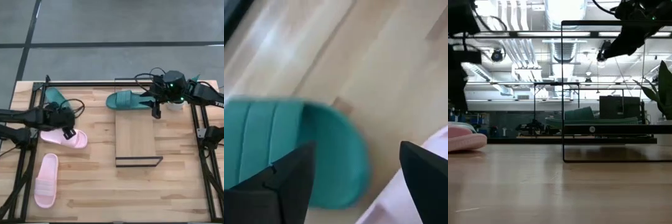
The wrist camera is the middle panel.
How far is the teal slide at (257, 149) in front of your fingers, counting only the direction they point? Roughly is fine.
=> roughly 5 centimeters
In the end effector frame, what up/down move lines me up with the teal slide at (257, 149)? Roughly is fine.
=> 3 centimeters down
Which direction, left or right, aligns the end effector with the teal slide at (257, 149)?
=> left
